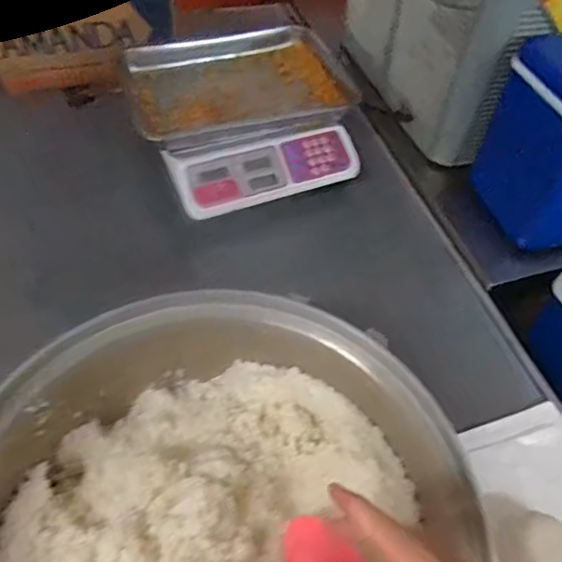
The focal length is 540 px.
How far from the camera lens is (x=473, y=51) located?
86.9 centimetres

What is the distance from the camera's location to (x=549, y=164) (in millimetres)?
916

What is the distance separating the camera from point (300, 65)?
40.48 inches

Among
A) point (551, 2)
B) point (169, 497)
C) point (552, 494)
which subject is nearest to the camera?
point (169, 497)

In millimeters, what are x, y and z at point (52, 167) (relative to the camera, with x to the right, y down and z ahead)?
(-469, -232, 1100)

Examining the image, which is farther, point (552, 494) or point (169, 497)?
point (552, 494)

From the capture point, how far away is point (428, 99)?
0.991m

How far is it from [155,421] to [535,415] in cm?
51.8

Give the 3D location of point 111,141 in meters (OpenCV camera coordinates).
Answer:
(-0.364, -0.298, 1.147)

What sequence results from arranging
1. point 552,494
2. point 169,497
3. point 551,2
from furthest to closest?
point 551,2 > point 552,494 > point 169,497

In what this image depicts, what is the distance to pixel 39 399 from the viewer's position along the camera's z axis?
21.16 inches

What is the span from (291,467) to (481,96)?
2.253ft

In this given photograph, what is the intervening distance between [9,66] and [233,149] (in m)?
0.501

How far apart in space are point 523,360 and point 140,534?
0.595m

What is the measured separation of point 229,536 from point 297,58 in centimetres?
87.0

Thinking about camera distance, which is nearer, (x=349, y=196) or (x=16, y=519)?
(x=16, y=519)

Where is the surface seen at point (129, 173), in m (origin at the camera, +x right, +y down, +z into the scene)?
(-0.330, -0.234, 1.168)

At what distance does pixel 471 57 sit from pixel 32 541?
0.902m

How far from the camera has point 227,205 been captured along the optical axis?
35.59 inches

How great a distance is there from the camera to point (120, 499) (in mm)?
540

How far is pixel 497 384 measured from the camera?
0.793 m

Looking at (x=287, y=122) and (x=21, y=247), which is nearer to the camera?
(x=287, y=122)

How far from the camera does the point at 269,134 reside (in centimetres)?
93.2
